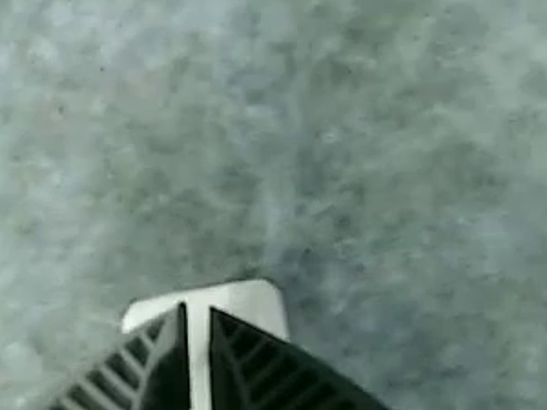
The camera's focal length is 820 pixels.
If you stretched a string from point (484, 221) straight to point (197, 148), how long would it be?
Looks like 0.055 m.
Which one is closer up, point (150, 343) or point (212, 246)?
point (150, 343)
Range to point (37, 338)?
Its depth is about 0.163 m.
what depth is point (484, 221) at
Close to 0.145 m.
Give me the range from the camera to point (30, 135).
Estimated at 0.166 m.
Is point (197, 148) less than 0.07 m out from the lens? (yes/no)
no
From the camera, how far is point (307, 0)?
Maybe 0.154 m.
